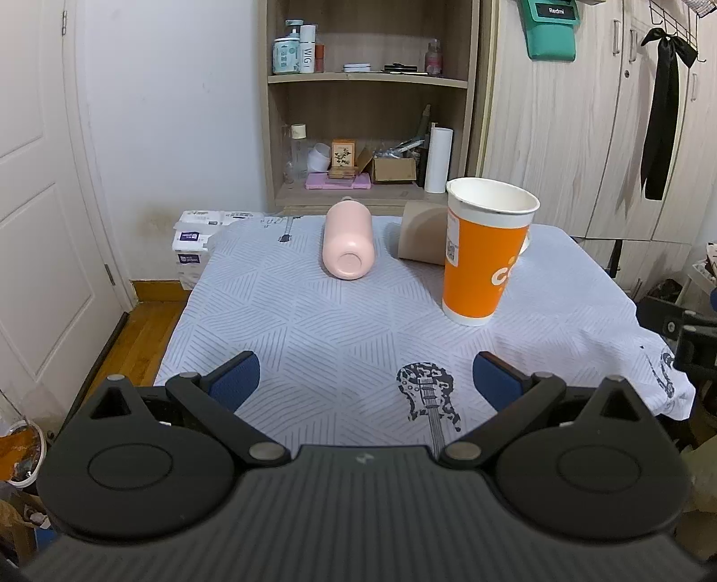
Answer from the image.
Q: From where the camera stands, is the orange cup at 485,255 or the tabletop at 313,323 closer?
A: Comparing the orange cup at 485,255 with the tabletop at 313,323, the nearer to the camera is the orange cup.
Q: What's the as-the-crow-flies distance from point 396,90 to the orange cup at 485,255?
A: A straight line from point 396,90 to the orange cup at 485,255 would be 82.6 cm long.
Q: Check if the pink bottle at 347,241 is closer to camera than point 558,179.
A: yes
